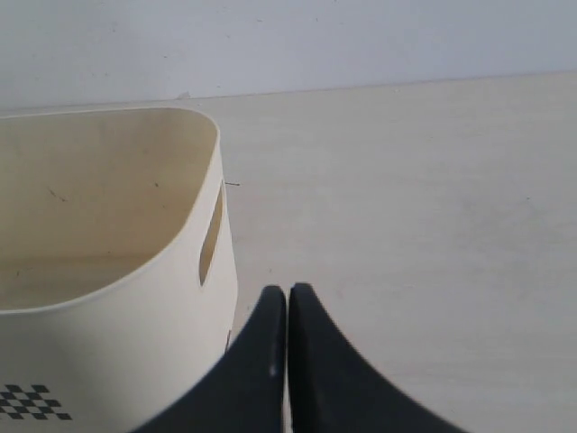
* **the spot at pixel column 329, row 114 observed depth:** 58.5 cm.
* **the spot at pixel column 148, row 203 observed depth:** 33.6 cm.
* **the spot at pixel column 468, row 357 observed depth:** 28.5 cm.
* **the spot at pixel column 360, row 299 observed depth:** 33.0 cm.
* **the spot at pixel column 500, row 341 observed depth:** 29.3 cm.
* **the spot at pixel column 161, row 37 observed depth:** 61.5 cm.
